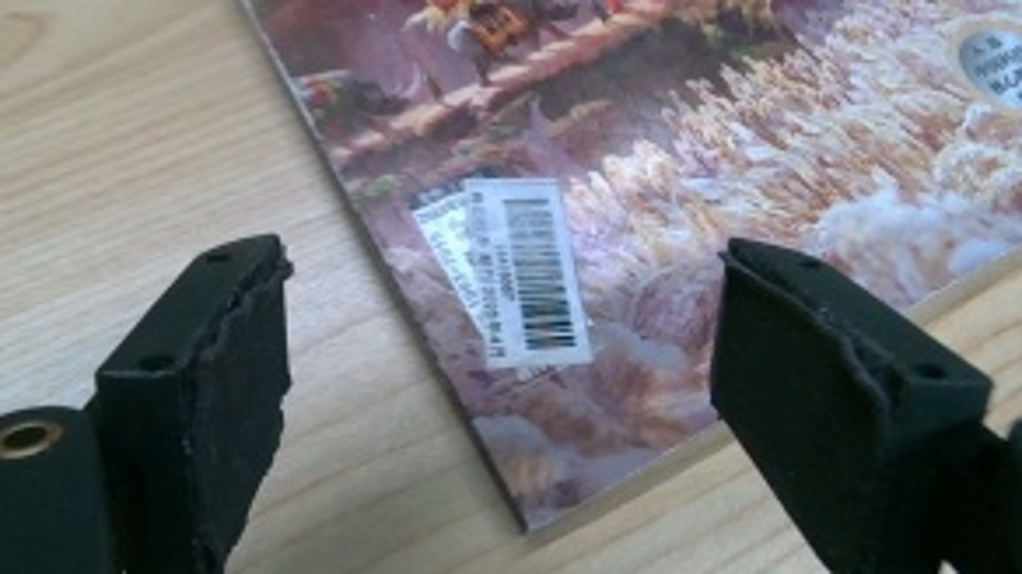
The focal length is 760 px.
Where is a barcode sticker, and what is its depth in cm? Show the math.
Position in the image: (533, 316)
Edges: (477, 278), (573, 264)
Size in pixels = sqrt((573 - 477)^2 + (278 - 264)^2) = 97 px
Physical size: about 1.9 cm
Depth = focal length * physical size / size in pixels = 760 * 1.9 / 97 = 14.9 cm
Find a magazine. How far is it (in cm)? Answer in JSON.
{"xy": [645, 43], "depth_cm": 17.4}
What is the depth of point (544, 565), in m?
0.128
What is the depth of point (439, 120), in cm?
15.9
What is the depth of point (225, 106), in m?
0.162
